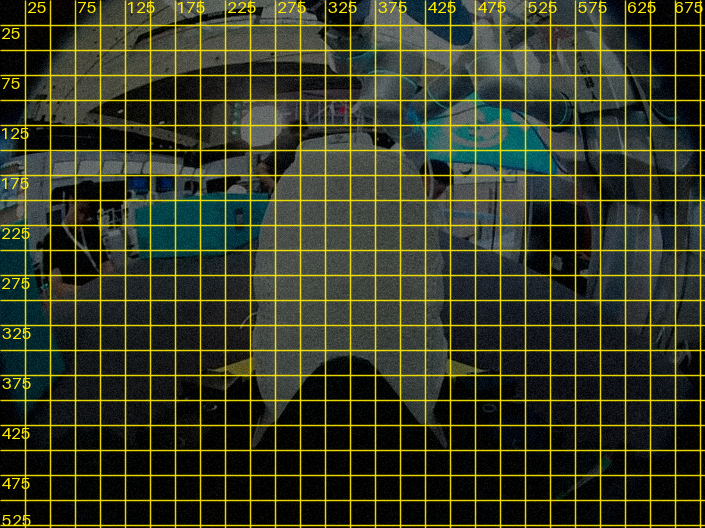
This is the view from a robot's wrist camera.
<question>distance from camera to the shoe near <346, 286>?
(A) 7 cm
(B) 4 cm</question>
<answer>(A) 7 cm</answer>
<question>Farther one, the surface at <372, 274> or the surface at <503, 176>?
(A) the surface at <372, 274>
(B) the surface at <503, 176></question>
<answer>(B) the surface at <503, 176></answer>
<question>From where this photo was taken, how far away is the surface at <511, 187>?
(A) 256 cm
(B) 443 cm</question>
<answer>(A) 256 cm</answer>
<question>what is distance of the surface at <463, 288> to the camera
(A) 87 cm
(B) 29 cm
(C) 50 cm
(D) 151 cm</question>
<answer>(B) 29 cm</answer>
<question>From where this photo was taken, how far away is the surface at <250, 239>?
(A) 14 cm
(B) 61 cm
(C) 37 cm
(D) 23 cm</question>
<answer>(B) 61 cm</answer>
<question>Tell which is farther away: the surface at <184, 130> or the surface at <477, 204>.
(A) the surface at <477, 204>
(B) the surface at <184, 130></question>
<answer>(B) the surface at <184, 130></answer>
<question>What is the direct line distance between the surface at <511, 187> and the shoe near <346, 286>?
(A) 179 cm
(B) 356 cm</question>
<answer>(B) 356 cm</answer>
